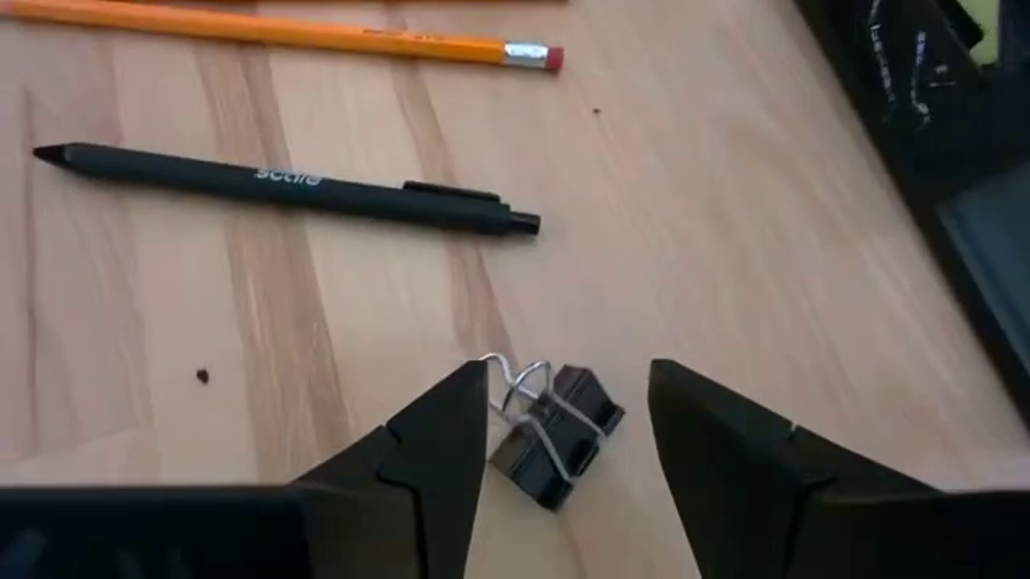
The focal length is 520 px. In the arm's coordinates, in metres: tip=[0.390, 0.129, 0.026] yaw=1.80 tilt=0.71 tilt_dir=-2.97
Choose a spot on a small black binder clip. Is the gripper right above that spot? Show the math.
Small black binder clip: pixel (551, 433)
Spot straight below the gripper: (555, 396)
Gap right in the picture ≈ 0.000 m
Gap up in the picture ≈ -0.009 m
Picture right, in the arm's axes = (cos(yaw), sin(yaw)) = (cos(1.80), sin(1.80)) = (-0.227, 0.974)
Picture up, in the arm's axes = (-sin(yaw), cos(yaw)) = (-0.974, -0.227)
Move = gap right × picture right + gap up × picture up = 0.000 × (-0.227, 0.974) + (-0.009) × (-0.974, -0.227) = (0.009, 0.002) m
New position = tip + move = (0.390, 0.129) + (0.009, 0.002) = (0.399, 0.131) m
Distance to move = √(0.009² + 0.002²) = 0.009 m
Lined up (within 0.02 m)? 0.009 < 0.02, so yes
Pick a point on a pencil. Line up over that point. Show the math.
Pencil: pixel (292, 31)
Spot straight below the gripper: (555, 396)
Gap right in the picture ≈ -0.084 m
Gap up in the picture ≈ 0.119 m
Picture right, in the arm's axes = (cos(yaw), sin(yaw)) = (cos(1.80), sin(1.80)) = (-0.227, 0.974)
Picture up, in the arm's axes = (-sin(yaw), cos(yaw)) = (-0.974, -0.227)
Move = gap right × picture right + gap up × picture up = -0.084 × (-0.227, 0.974) + 0.119 × (-0.974, -0.227) = (-0.097, -0.109) m
New position = tip + move = (0.390, 0.129) + (-0.097, -0.109) = (0.293, 0.020) m
Distance to move = √((-0.097)² + (-0.109)²) = 0.146 m
Lined up before the move (within 0.02 m)? 0.146 ≥ 0.02, so no
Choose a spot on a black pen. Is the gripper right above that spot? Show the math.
Black pen: pixel (282, 185)
Spot straight below the gripper: (555, 396)
Gap right in the picture ≈ -0.077 m
Gap up in the picture ≈ 0.059 m
Picture right, in the arm's axes = (cos(yaw), sin(yaw)) = (cos(1.80), sin(1.80)) = (-0.227, 0.974)
Picture up, in the arm's axes = (-sin(yaw), cos(yaw)) = (-0.974, -0.227)
Move = gap right × picture right + gap up × picture up = -0.077 × (-0.227, 0.974) + 0.059 × (-0.974, -0.227) = (-0.040, -0.088) m
New position = tip + move = (0.390, 0.129) + (-0.040, -0.088) = (0.350, 0.041) m
Distance to move = √((-0.040)² + (-0.088)²) = 0.097 m
Lined up (within 0.02 m)? 0.097 ≥ 0.02, so no
